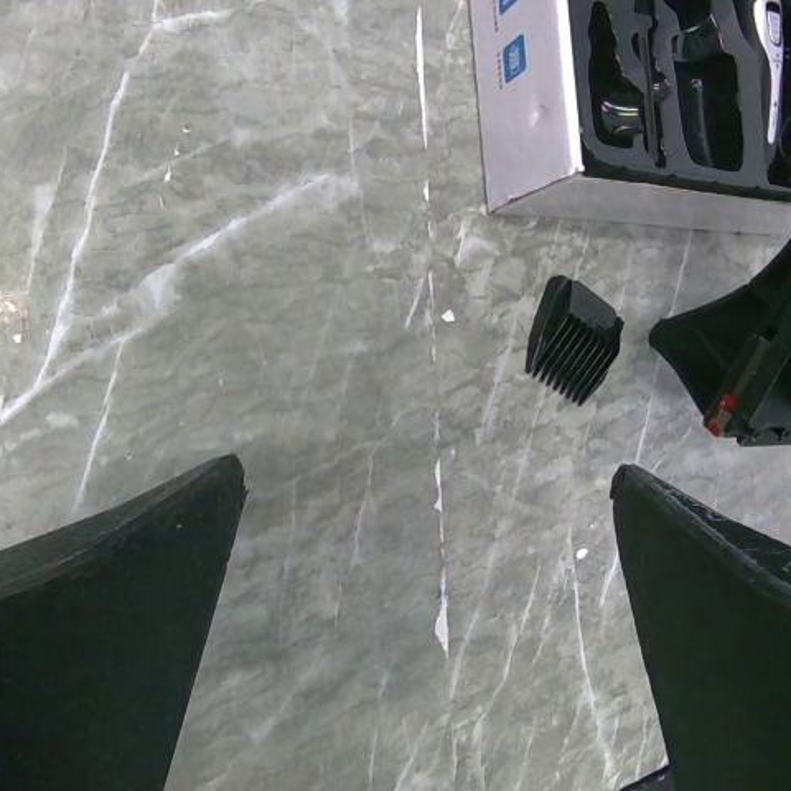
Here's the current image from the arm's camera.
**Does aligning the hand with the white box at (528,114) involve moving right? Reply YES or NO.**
YES.

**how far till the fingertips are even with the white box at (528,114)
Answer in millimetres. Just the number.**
184

